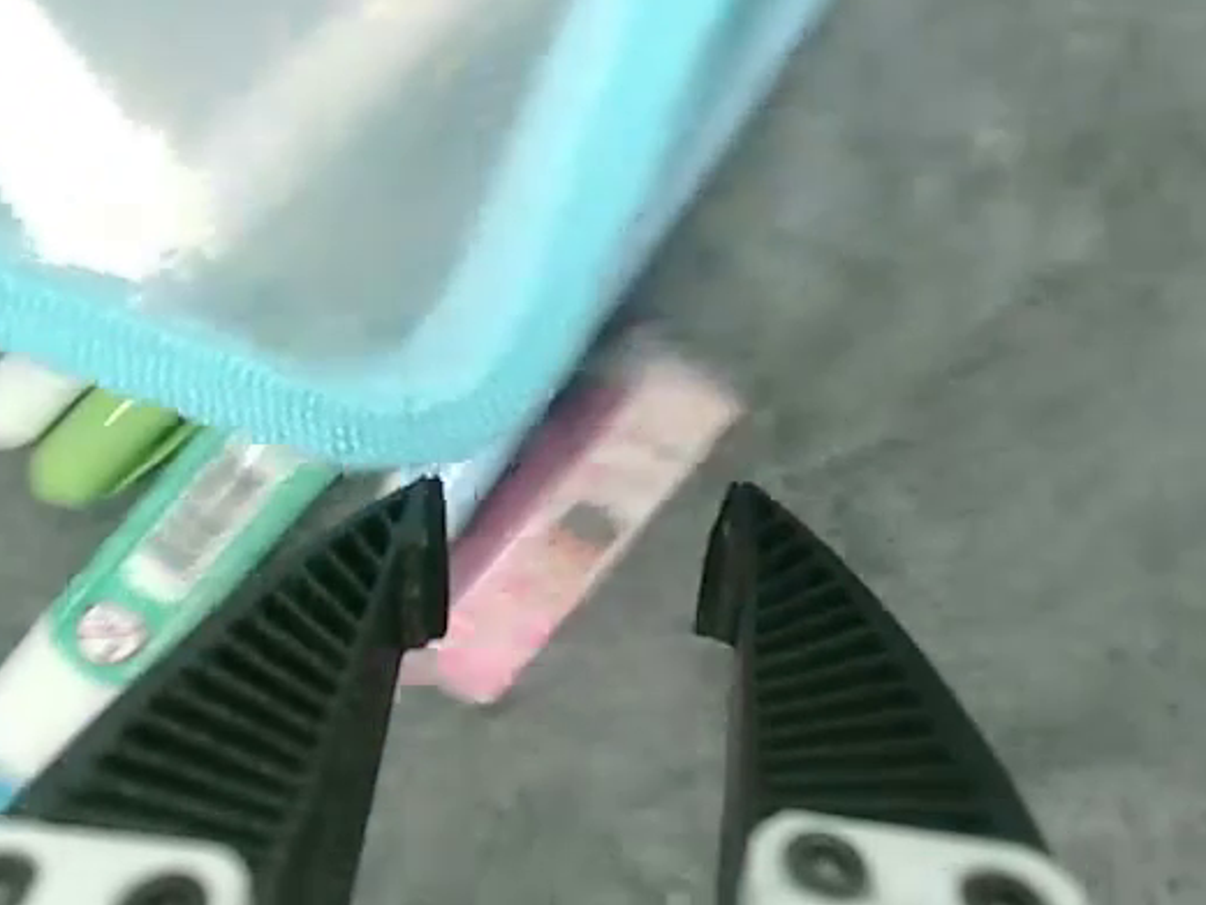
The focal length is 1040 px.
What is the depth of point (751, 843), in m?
0.08
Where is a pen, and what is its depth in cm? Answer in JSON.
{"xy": [109, 447], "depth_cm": 15.0}
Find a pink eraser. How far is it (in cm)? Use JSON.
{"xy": [582, 533], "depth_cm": 15.2}
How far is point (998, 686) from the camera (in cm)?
18.1
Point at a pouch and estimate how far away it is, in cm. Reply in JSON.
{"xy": [237, 75], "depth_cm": 14.4}
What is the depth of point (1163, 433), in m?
0.17
